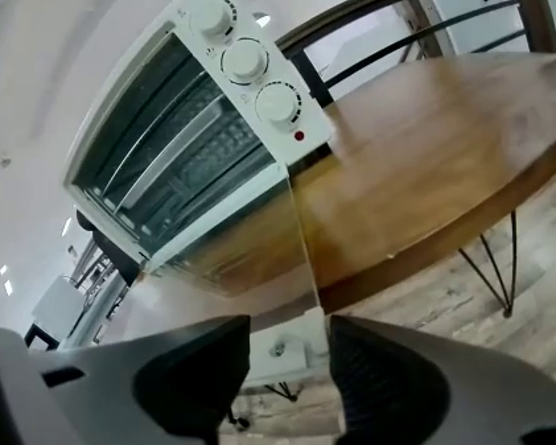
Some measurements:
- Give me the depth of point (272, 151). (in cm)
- around 24.0cm
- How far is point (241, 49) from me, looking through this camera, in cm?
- around 16.8cm
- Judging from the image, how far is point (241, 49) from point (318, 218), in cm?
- around 19.3cm
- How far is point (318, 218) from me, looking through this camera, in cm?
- around 17.1cm
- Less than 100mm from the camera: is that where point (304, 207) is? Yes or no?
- no
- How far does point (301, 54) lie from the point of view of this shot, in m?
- around 0.568m
